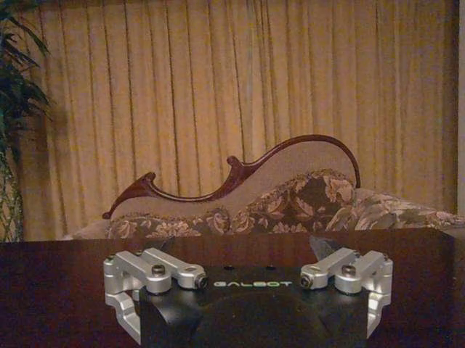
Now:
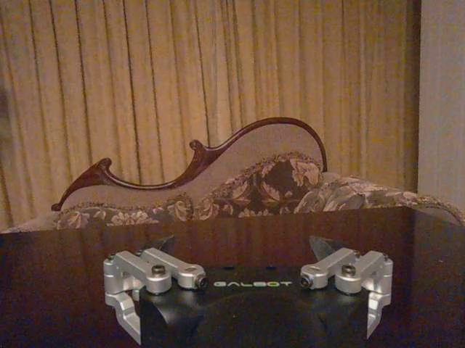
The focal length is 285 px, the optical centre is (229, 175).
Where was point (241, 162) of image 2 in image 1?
[276, 178]
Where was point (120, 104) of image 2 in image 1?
[163, 121]
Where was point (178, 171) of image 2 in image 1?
[216, 185]
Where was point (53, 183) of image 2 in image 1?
[101, 193]
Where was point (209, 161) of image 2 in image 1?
[245, 176]
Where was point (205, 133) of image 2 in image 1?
[241, 149]
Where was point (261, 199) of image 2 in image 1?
[294, 213]
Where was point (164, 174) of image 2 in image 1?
[203, 187]
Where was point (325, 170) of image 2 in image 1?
[358, 187]
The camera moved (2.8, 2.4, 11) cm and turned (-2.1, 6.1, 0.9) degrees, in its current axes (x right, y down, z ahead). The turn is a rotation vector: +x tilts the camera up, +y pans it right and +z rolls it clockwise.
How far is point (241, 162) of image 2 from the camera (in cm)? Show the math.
Same point in image 1: (276, 178)
Lens distortion: small
Without the rotation = (276, 178) rotated by (2.1, -6.1, -0.9) degrees = (245, 167)
Disparity in y = 167 - 162 = 5 px, too small to triangulate
Estimated depth ≈ 166.9 cm
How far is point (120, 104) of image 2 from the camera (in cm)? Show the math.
Same point in image 1: (163, 121)
Lens distortion: small
Without the rotation = (163, 121) rotated by (2.1, -6.1, -0.9) degrees = (128, 110)
Disparity in x = 128 - 120 = 8 px, too small to triangulate
Estimated depth ≈ 218.2 cm
